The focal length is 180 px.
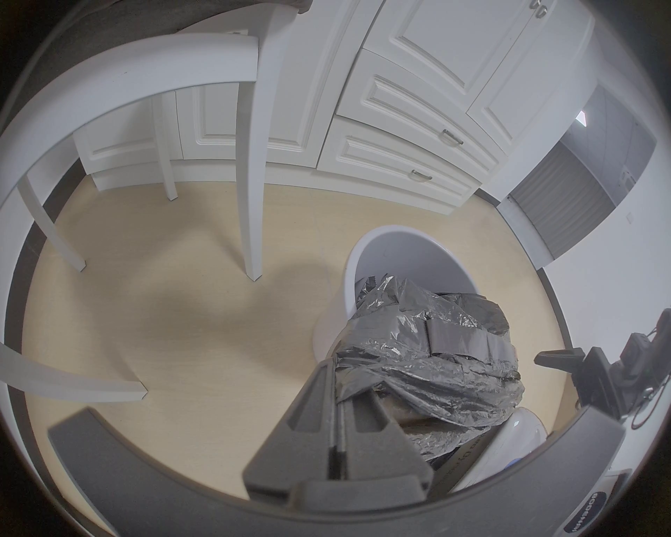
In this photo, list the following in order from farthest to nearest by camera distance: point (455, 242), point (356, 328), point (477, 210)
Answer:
point (477, 210)
point (455, 242)
point (356, 328)

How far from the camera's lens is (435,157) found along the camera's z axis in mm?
544

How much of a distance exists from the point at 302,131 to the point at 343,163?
0.168 m

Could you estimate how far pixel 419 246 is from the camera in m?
0.260

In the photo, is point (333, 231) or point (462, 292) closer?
point (462, 292)

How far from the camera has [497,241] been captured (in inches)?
43.50

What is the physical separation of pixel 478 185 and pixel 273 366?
3.565ft

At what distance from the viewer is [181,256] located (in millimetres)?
336

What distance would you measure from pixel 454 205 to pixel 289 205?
849 mm

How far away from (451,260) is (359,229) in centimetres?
35.7

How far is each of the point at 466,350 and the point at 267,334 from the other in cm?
32.3

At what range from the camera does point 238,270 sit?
37.1 cm

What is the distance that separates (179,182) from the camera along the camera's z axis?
430 mm

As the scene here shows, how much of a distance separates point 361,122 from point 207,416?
0.747 metres

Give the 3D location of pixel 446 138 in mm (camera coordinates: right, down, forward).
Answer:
(373, -440, 465)

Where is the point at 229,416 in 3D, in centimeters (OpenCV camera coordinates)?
(-18.2, 25.3, 22.9)

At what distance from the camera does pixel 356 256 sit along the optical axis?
0.181m

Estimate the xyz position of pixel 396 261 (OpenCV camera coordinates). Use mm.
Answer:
(97, -13, 282)

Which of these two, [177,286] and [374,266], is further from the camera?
[177,286]

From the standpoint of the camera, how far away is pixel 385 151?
51.3 cm

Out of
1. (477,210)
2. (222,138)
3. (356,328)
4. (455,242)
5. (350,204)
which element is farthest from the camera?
(477,210)

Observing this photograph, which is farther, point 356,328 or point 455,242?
point 455,242

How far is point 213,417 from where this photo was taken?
0.713 feet
